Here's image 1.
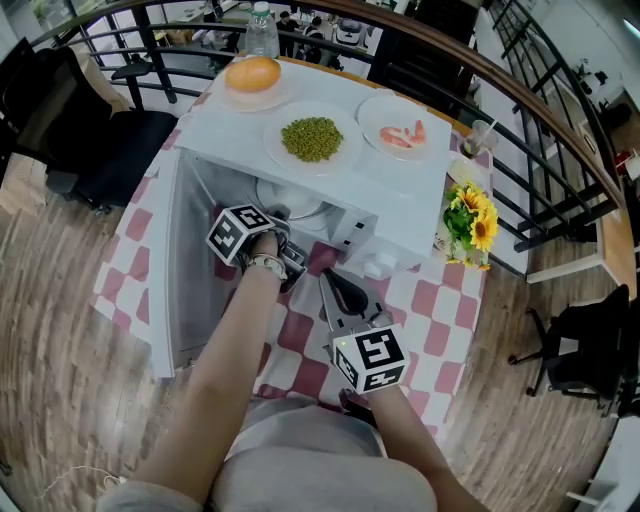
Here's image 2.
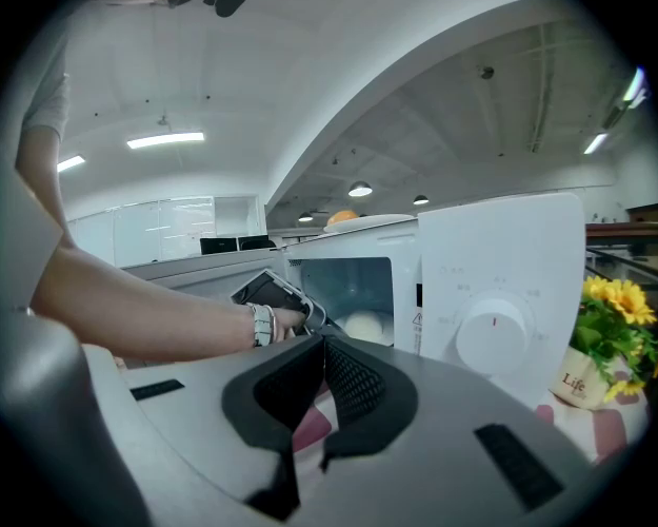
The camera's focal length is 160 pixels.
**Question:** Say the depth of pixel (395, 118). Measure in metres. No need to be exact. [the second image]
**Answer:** 2.1 m

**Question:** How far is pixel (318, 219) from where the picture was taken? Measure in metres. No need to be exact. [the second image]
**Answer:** 5.9 m

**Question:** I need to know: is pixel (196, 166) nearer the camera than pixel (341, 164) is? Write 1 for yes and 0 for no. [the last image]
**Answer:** 1

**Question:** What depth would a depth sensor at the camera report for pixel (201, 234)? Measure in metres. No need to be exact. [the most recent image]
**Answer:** 2.7 m

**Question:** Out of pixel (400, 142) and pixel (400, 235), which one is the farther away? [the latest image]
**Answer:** pixel (400, 142)

